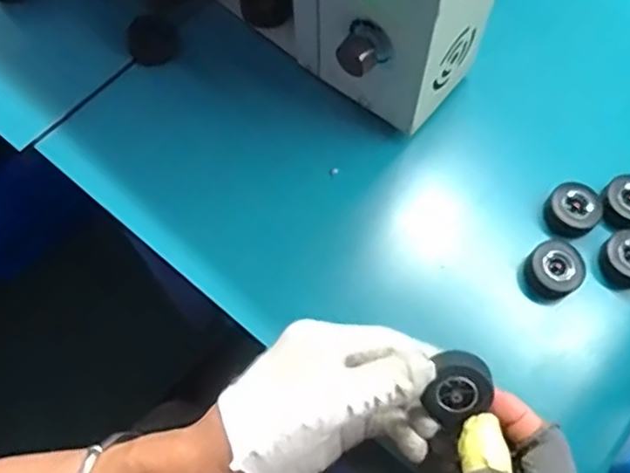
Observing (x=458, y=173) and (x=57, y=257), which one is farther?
(x=57, y=257)

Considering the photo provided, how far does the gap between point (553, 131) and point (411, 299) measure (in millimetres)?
266

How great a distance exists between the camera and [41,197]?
107.2cm

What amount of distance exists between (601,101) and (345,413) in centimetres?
55.4

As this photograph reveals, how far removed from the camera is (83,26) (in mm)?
484

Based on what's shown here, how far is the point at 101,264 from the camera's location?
123.2cm

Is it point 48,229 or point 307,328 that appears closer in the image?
point 307,328

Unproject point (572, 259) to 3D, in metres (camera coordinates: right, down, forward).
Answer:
(0.176, 0.016, 0.422)

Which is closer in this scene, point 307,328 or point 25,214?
point 307,328

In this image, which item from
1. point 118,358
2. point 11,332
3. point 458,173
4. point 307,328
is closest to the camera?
point 307,328

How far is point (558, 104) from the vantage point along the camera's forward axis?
28.06 inches

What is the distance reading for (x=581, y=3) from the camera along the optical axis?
2.227ft

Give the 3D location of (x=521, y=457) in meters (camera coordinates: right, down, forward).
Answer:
(0.109, 0.116, 0.325)

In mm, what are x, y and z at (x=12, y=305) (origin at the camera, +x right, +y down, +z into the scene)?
(-541, 123, 1151)

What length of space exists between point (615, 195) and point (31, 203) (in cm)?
92.6

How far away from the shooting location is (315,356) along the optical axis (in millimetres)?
343

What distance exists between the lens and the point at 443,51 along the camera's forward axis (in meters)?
0.40

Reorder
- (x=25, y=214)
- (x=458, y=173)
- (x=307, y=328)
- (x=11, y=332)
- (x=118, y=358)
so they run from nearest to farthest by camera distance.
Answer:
1. (x=307, y=328)
2. (x=458, y=173)
3. (x=25, y=214)
4. (x=11, y=332)
5. (x=118, y=358)

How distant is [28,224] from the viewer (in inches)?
42.66

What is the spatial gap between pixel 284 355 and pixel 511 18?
0.51 metres

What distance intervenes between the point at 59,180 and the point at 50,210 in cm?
6.3

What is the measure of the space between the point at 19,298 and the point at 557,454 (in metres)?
1.06

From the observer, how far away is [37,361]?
122.9 cm
